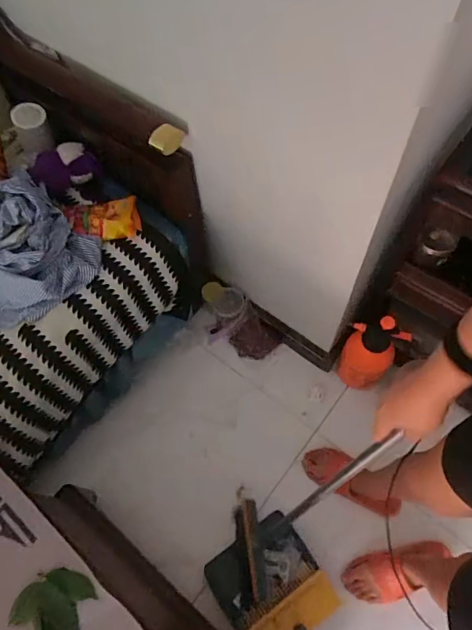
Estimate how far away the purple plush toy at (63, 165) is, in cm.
107.5
